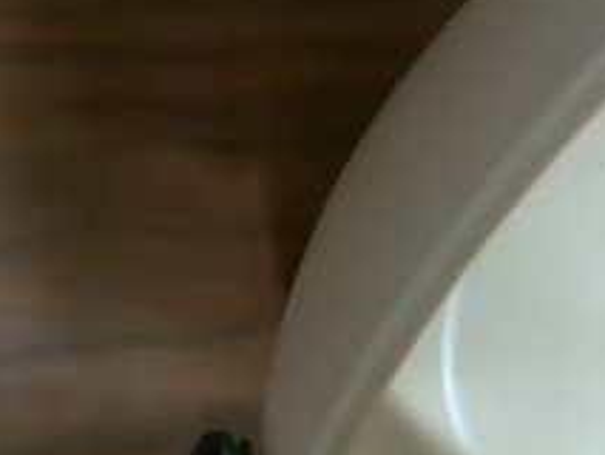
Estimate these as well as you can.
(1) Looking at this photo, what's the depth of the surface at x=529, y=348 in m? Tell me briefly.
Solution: 0.137 metres or so.
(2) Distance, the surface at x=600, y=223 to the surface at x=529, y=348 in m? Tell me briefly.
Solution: Roughly 0.021 metres.
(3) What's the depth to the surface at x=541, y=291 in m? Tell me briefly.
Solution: Looks like 0.134 metres.
